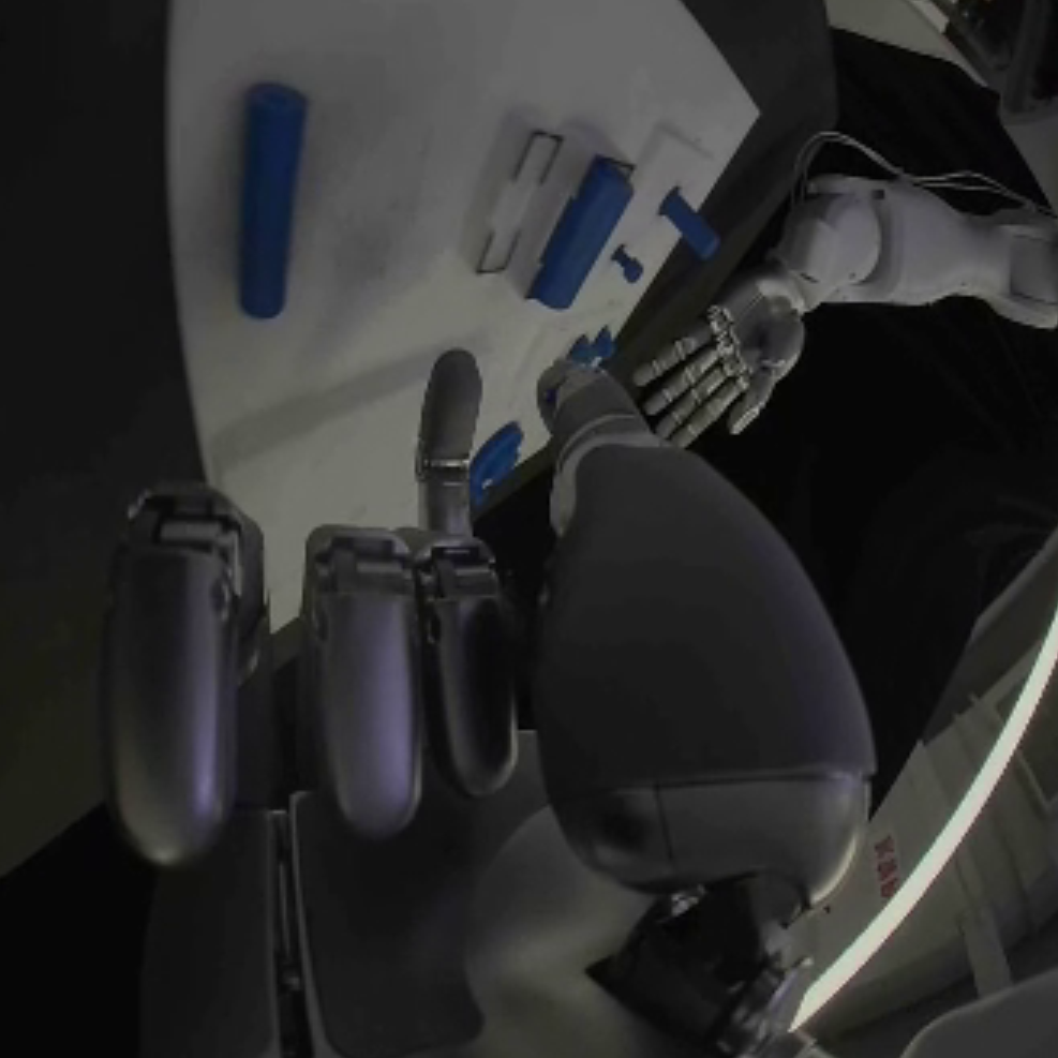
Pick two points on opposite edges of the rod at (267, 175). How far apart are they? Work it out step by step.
Actual size ≈ 4.8 cm
Edge pixels: (252, 316), (278, 85)
Apparent size = √((278 - 252)² + (316 - 85)²) = 232 px
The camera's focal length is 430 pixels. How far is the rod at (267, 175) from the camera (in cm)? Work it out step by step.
Distance = focal length × actual size / apparent size = 430 × 4.8 / 232 = 8.9 cm
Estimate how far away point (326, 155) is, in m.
0.097
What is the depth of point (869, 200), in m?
0.319
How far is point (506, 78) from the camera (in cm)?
11.7
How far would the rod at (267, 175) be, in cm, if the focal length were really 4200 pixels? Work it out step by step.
Distance = focal length × actual size / apparent size = 4200 × 4.8 / 232 = 86.9 cm
